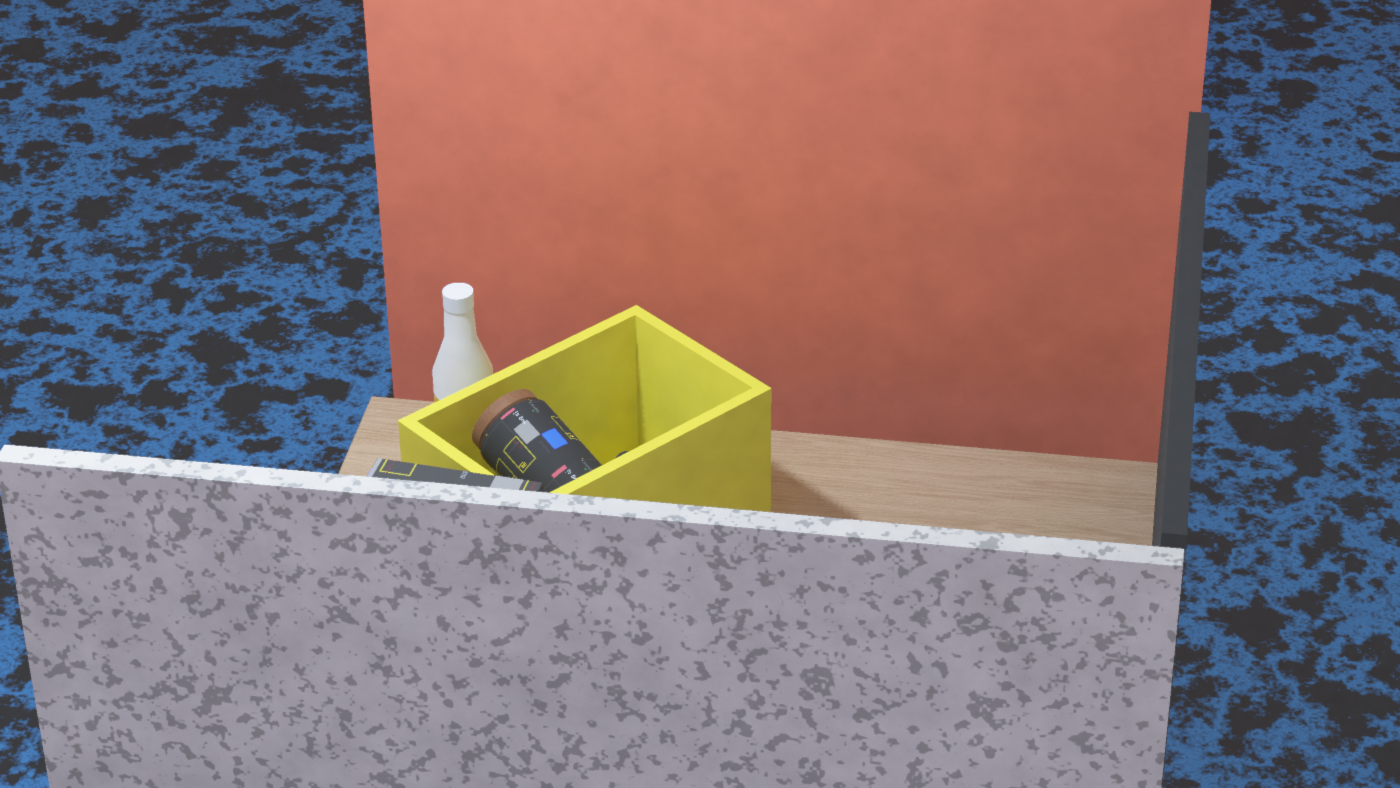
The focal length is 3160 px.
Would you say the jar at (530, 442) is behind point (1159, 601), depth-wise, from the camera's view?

yes

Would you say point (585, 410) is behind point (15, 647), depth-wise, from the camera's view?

no

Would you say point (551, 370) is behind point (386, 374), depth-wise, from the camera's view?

no

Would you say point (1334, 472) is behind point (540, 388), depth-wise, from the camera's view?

yes

